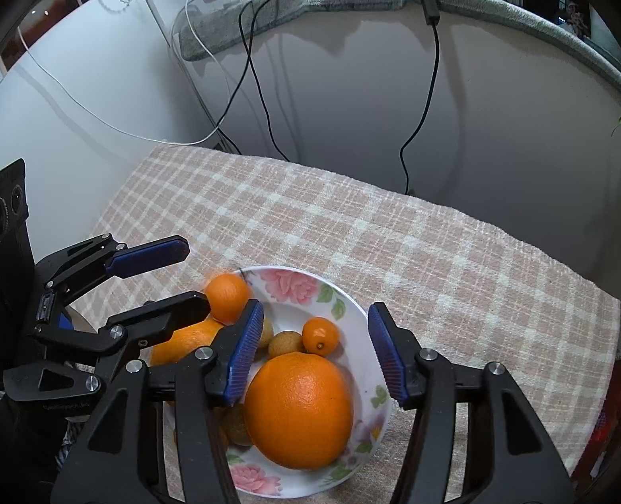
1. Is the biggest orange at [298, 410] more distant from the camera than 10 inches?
no
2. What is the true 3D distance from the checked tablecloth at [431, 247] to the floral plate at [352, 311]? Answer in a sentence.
Going straight from the checked tablecloth at [431, 247] to the floral plate at [352, 311] covers 3.8 inches.
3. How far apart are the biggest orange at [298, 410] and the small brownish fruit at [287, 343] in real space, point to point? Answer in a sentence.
The biggest orange at [298, 410] and the small brownish fruit at [287, 343] are 2.3 inches apart.
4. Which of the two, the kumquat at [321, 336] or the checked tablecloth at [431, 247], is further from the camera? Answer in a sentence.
In this photo, of the kumquat at [321, 336] and the checked tablecloth at [431, 247], the more distant one is the checked tablecloth.
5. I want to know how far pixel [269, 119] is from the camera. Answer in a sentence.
The depth at pixel [269, 119] is 17.0 inches.
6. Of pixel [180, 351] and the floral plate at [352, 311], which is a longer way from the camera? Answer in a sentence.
In terms of distance to the camera, between pixel [180, 351] and the floral plate at [352, 311] the larger belongs to the floral plate at [352, 311].
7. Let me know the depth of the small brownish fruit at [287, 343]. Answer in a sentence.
As far as I can tell, the small brownish fruit at [287, 343] is 6.3 inches from the camera.
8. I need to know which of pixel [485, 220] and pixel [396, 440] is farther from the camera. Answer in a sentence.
Between pixel [396, 440] and pixel [485, 220], the one that lies farther from the camera is pixel [485, 220].
